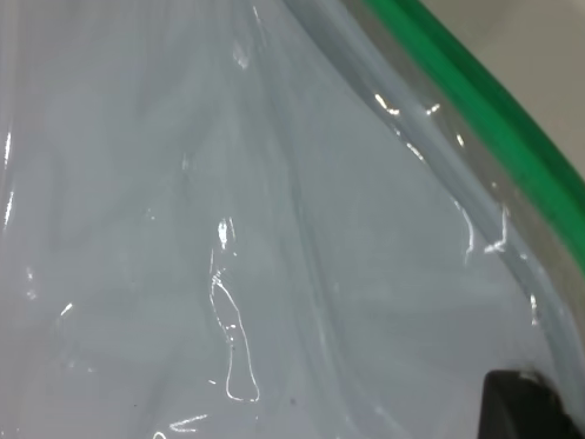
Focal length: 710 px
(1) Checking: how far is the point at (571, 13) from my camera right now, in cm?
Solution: ~21.6 cm
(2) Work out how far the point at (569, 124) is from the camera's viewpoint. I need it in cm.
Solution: ~20.9 cm
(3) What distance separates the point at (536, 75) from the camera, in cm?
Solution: ~21.5 cm
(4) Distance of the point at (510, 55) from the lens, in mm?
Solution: ~219 mm
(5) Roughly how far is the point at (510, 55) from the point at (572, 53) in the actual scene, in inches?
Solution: ~0.7 in
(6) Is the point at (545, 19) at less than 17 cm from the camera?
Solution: no
